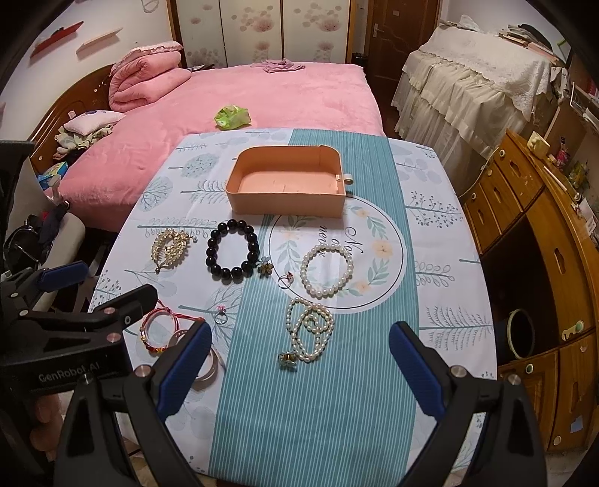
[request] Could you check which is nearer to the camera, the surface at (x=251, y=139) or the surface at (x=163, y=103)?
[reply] The nearer one is the surface at (x=251, y=139).
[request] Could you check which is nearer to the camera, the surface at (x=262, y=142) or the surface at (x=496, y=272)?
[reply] The nearer one is the surface at (x=262, y=142).
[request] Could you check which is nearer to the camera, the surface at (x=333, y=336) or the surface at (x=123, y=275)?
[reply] The nearer one is the surface at (x=333, y=336).
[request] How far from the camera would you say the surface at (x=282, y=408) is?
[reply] About 21.4 cm from the camera.
